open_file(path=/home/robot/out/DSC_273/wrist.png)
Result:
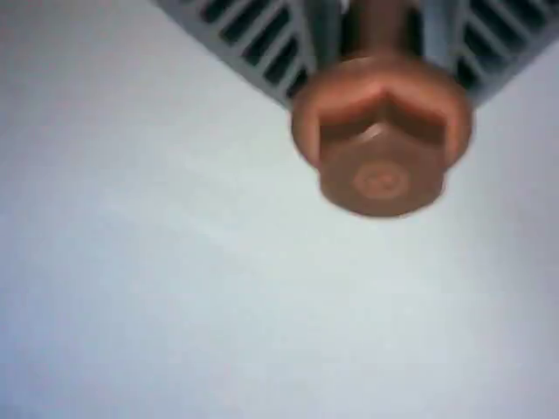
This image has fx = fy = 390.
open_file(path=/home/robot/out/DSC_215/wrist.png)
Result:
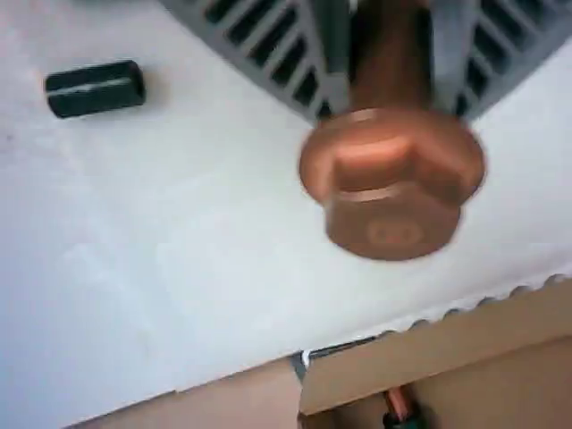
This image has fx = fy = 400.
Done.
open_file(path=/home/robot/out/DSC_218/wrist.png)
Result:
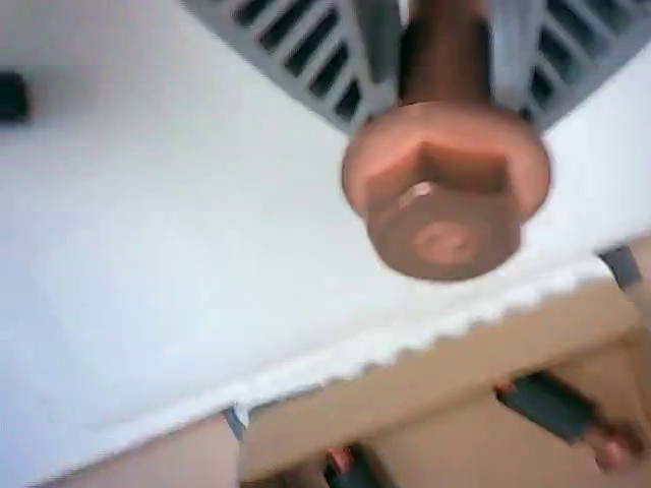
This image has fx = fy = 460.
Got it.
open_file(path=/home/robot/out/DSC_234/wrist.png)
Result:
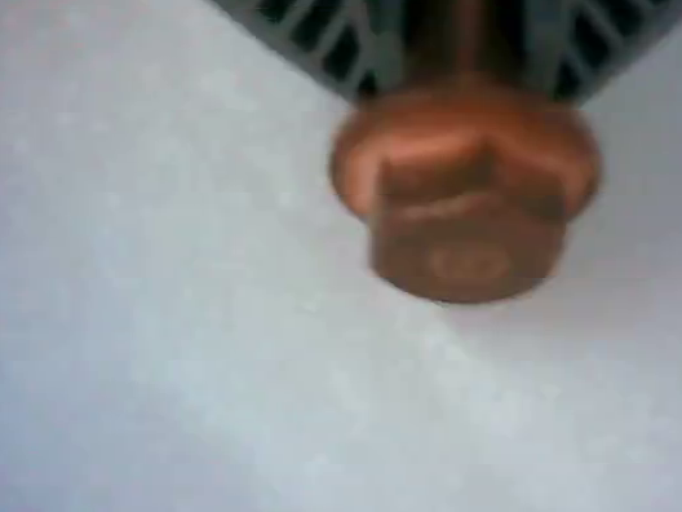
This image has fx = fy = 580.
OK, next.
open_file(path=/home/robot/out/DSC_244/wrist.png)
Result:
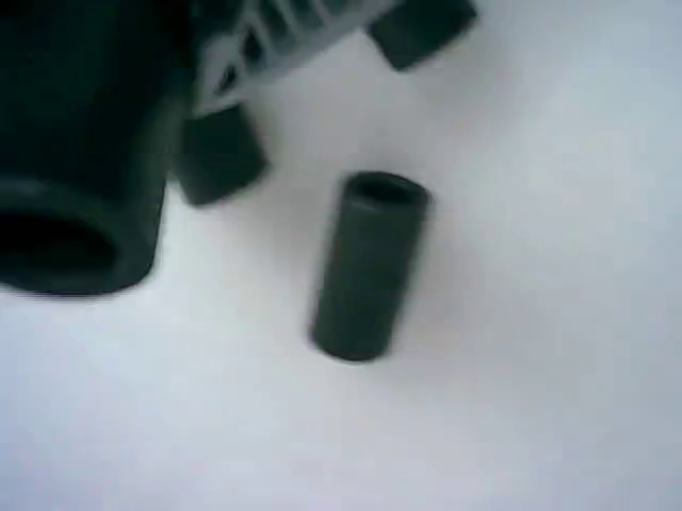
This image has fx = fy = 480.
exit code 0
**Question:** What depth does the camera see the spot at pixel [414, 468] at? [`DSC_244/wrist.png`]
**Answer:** The camera is 0.202 m from the spot at pixel [414, 468].

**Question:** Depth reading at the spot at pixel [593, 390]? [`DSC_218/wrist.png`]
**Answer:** 0.323 m or so.

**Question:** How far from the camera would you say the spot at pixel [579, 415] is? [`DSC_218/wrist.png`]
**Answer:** Close to 0.311 m.

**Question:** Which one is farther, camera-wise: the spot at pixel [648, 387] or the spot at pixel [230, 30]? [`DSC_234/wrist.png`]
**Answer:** The spot at pixel [648, 387] is farther.

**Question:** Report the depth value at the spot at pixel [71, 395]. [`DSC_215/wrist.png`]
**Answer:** I'd estimate 0.305 m.

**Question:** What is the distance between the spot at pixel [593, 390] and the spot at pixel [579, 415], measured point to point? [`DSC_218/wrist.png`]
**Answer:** It's about 0.024 m.

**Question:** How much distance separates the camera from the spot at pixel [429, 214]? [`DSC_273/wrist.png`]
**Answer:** The spot at pixel [429, 214] sits about 0.219 m away.

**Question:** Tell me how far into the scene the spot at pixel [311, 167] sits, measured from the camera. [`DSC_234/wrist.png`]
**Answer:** 0.123 m from the camera.

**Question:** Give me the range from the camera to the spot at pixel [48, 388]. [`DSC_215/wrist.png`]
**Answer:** 0.304 m or so.

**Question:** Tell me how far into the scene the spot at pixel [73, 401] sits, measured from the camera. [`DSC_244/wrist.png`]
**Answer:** Its depth is about 0.186 m.

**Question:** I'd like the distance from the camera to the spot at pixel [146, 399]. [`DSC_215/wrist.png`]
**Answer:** It's 0.307 m away.

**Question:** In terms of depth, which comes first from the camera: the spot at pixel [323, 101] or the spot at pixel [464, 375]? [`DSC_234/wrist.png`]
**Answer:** The spot at pixel [323, 101] is nearer the lens.

